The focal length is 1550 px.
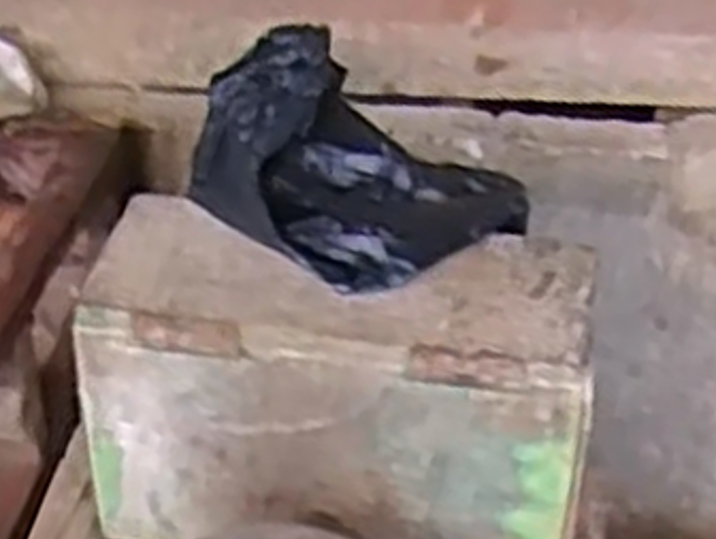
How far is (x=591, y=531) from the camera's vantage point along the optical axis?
1.16 meters

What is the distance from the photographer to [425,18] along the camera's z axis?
1789 mm

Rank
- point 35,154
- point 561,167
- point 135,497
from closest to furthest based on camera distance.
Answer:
point 135,497, point 35,154, point 561,167

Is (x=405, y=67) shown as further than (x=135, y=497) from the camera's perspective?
Yes

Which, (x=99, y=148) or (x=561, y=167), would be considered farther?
(x=561, y=167)

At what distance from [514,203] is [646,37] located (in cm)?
72.0

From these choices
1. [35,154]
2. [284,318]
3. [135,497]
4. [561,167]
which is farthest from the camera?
[561,167]

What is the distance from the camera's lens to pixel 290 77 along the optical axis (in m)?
1.09

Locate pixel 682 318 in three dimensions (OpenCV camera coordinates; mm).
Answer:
(398, 60, 1896)

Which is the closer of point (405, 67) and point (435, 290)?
point (435, 290)

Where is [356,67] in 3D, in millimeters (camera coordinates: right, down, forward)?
(-1, -238, 1832)

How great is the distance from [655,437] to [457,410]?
1039 mm

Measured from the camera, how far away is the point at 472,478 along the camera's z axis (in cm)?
107.9

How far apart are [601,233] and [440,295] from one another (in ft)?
2.65

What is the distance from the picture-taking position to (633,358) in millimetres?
1952

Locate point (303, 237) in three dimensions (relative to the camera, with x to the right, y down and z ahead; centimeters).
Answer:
(-3.6, -2.1, 104.1)

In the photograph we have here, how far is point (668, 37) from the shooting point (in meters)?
1.76

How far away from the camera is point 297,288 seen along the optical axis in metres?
1.05

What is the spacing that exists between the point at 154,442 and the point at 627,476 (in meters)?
1.09

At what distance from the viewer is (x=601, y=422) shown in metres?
2.02

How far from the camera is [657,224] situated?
5.935ft

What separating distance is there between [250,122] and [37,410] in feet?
1.60

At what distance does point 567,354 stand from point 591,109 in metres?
0.89
